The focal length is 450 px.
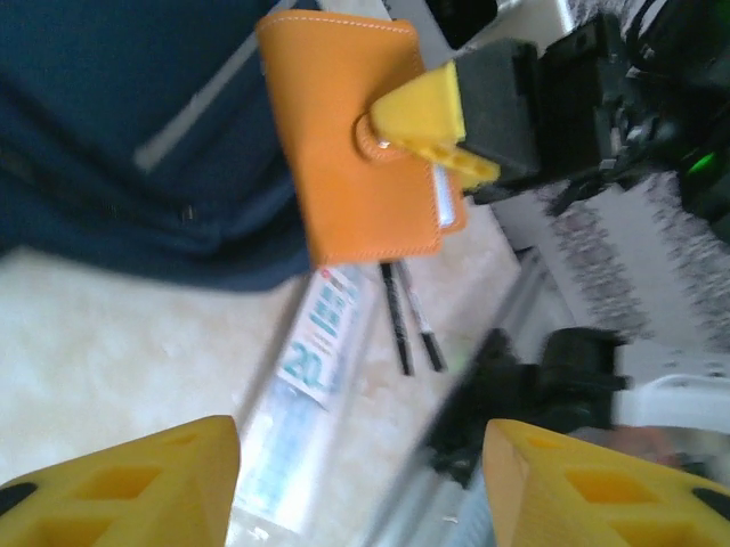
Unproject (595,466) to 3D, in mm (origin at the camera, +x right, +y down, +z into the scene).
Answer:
(38, 30, 71)

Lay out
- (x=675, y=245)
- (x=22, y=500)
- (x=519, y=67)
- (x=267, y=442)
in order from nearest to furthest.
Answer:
(x=22, y=500) → (x=519, y=67) → (x=267, y=442) → (x=675, y=245)

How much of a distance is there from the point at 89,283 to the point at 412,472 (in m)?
0.299

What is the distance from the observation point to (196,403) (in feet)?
0.915

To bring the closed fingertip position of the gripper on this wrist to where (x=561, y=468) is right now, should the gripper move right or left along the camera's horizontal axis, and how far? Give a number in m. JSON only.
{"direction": "right", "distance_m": 0.031}

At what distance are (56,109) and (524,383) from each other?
1.355 feet

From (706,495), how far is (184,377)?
0.268m

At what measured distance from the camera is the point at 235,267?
0.900ft

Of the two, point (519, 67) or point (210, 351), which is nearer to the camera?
point (519, 67)

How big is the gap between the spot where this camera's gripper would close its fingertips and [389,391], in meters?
0.317

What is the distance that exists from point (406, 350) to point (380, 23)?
0.978ft

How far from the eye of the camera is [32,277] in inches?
9.26

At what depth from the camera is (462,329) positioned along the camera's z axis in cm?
51.2

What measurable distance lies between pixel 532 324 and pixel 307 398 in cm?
42.0

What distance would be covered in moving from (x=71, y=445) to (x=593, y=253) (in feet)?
2.226

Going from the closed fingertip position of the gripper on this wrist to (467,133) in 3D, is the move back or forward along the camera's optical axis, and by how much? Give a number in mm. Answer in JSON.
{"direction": "forward", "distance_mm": 82}

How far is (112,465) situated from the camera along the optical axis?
0.071 meters

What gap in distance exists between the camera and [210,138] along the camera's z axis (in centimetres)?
26.8

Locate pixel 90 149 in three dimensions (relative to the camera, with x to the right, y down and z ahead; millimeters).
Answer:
(-131, -62, 217)

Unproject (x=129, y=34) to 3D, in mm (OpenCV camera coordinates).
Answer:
(-126, -134, 245)

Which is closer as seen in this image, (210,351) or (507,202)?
(210,351)

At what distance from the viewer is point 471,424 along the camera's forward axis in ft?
1.467

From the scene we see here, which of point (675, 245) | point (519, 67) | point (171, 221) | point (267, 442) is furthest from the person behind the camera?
point (675, 245)

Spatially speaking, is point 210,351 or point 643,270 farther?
point 643,270

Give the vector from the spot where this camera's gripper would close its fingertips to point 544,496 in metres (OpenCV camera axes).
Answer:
(0.027, -0.002, -0.028)

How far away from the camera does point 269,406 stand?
1.030 feet

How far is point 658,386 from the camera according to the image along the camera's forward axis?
0.357 metres
